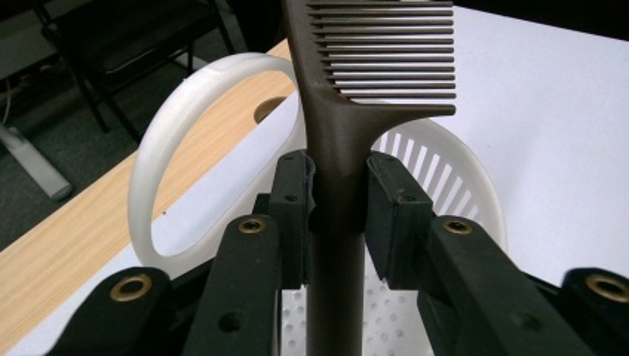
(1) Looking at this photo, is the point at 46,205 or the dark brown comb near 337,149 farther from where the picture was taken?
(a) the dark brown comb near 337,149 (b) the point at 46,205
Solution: (b) the point at 46,205
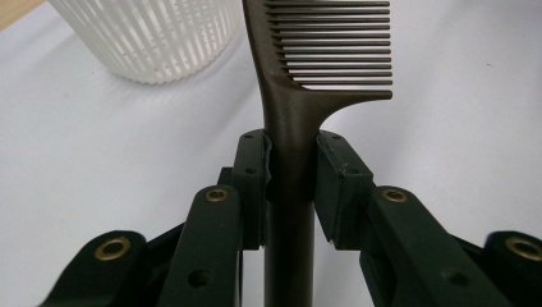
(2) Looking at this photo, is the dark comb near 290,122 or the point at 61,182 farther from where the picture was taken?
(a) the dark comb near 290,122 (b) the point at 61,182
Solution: (b) the point at 61,182
